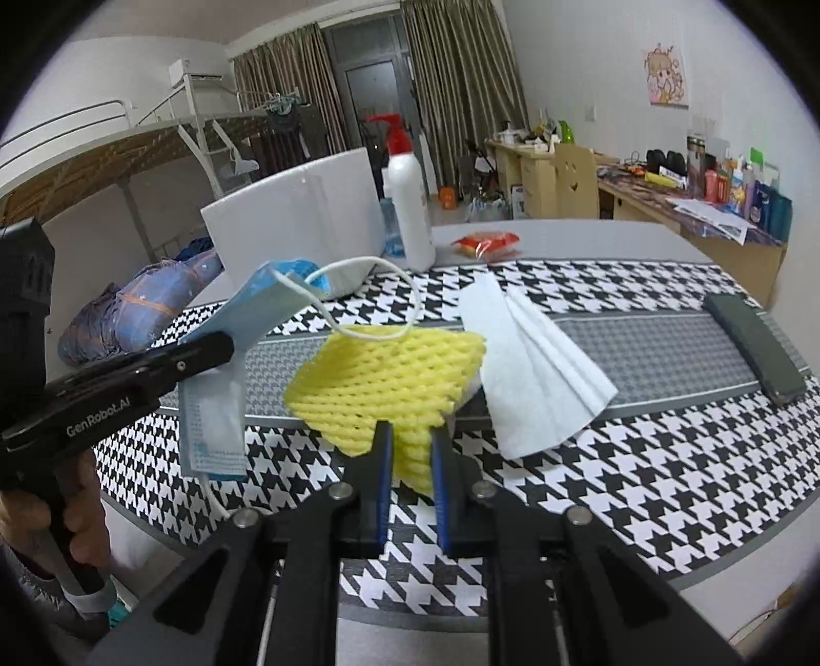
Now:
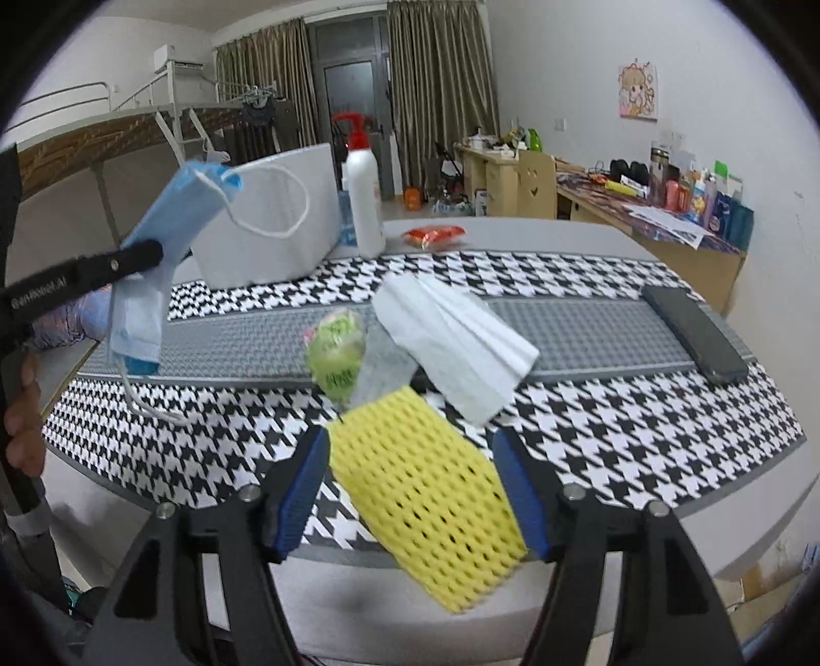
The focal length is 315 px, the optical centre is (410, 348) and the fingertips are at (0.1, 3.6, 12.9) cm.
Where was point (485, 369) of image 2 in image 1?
[562, 404]
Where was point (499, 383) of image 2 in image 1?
[577, 421]
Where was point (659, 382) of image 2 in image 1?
[728, 408]
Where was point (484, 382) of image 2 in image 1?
[561, 420]
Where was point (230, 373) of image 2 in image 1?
[277, 409]
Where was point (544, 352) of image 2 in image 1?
[619, 380]
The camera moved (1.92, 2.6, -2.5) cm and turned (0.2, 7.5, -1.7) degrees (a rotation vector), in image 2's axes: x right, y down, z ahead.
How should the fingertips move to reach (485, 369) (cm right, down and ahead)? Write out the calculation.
Match in image 1: (562, 404)
Lens distortion: too large to triangulate
Depth: about 19.6 cm
Right of the camera = (x - centre x) * depth / focal length = (485 - 410) * 19.6 / 315 = 4.7 cm
Down from the camera = (y - centre y) * depth / focal length = (369 - 348) * 19.6 / 315 = 1.3 cm
From the fingertips = (right, down, depth) - fingertips = (4.7, 1.3, 19.6) - (0.1, 3.6, 12.9) = (4.6, -2.3, 6.7) cm
Would the fingertips close on that exact spot? no
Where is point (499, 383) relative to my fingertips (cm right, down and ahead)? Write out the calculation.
Match in image 1: (577, 421)
Lens distortion: too large to triangulate
Depth: about 19.6 cm
Right of the camera: about 5.7 cm
Down from the camera: about 2.3 cm
From the fingertips = (right, down, depth) - fingertips = (5.7, 2.3, 19.6) - (0.1, 3.6, 12.9) = (5.6, -1.3, 6.7) cm
Would the fingertips close on that exact spot? no
